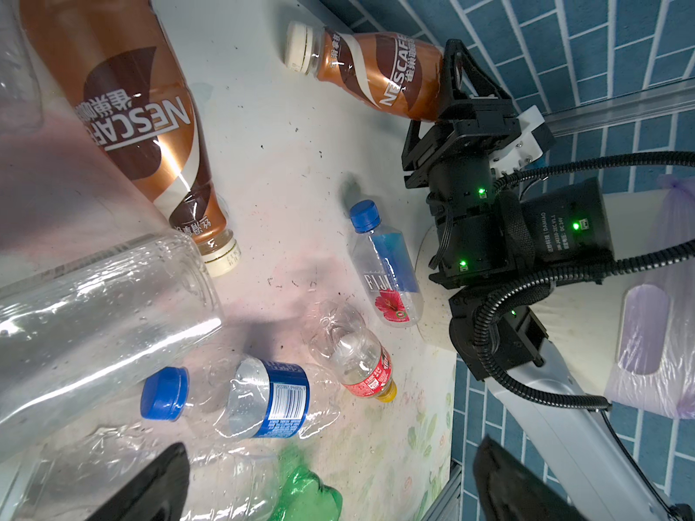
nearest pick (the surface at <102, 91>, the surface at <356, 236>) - The surface at <102, 91>
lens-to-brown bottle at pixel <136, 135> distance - 5.8 in
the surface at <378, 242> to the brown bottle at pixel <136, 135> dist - 9.4 in
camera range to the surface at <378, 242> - 13.2 in
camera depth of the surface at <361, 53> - 10.3 in
